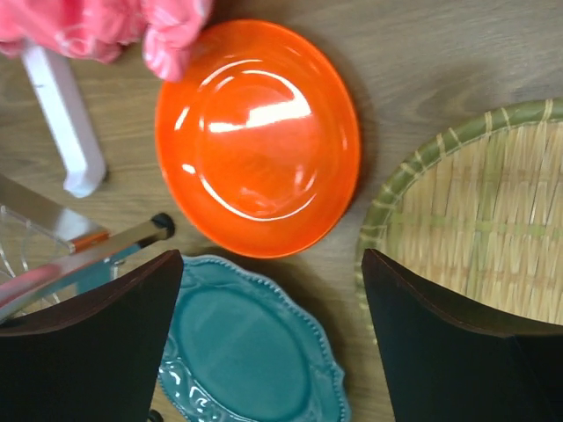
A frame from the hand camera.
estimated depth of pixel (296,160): 224 mm
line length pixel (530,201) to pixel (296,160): 130 mm
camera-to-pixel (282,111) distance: 218 mm
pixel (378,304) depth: 125 mm
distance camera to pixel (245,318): 282 mm
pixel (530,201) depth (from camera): 170 mm
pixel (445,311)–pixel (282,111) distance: 169 mm
